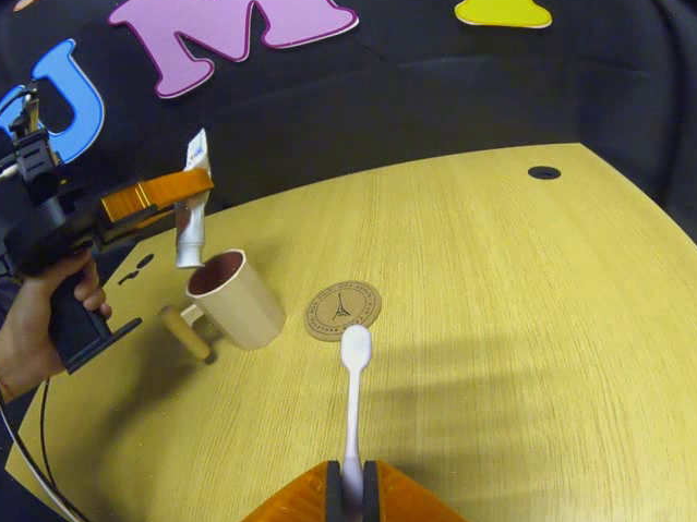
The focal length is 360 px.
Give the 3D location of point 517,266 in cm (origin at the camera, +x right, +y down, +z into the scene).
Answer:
(18.2, 0.1, 35.1)

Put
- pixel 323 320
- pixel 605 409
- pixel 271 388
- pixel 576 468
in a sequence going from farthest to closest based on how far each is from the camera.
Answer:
pixel 323 320, pixel 271 388, pixel 605 409, pixel 576 468

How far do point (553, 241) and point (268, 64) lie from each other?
0.507m

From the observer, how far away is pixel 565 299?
294mm

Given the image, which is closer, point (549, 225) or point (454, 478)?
point (454, 478)

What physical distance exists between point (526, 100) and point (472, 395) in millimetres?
558

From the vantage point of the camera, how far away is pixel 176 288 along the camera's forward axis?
545 millimetres

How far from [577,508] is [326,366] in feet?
0.875

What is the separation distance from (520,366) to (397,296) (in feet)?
0.516

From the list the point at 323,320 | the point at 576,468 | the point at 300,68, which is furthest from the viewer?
the point at 300,68

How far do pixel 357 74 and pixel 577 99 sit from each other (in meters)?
0.389

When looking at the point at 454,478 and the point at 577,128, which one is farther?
the point at 577,128

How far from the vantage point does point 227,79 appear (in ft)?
1.624

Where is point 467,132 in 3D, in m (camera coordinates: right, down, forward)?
(0.211, -0.271, 0.575)

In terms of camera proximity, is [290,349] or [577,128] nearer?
[290,349]

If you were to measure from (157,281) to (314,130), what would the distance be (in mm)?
424

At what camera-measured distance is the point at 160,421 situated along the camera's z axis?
329 mm

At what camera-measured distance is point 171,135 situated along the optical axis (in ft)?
1.876

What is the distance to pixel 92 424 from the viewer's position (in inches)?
14.08

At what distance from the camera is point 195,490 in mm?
242

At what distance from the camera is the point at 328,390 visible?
0.988 ft

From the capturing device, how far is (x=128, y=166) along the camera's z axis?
0.610 metres

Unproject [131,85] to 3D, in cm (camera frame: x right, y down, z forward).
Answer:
(-37.7, -38.4, 47.0)
